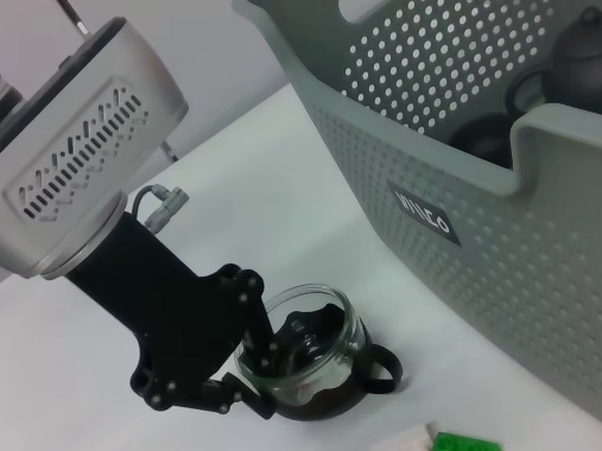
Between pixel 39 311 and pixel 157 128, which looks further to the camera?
pixel 39 311

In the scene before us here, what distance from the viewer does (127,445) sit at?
1.560ft

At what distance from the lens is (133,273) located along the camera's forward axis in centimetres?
31.7

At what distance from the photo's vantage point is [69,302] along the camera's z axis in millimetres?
658

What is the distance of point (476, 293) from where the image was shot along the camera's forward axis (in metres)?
0.352

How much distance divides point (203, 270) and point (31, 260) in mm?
321

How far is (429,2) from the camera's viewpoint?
1.601ft

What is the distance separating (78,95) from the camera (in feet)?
0.862

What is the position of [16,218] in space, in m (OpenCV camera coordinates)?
(-0.104, -0.002, 0.263)

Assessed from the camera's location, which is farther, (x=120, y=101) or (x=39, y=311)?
(x=39, y=311)

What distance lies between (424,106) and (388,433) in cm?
23.8

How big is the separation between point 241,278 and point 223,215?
285mm

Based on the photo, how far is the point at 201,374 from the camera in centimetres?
35.5

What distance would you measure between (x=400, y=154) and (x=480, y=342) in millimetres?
142

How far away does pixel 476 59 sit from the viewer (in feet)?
1.697

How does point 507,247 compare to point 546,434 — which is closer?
point 507,247

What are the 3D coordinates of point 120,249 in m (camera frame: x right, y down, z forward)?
(-0.078, 0.011, 0.309)
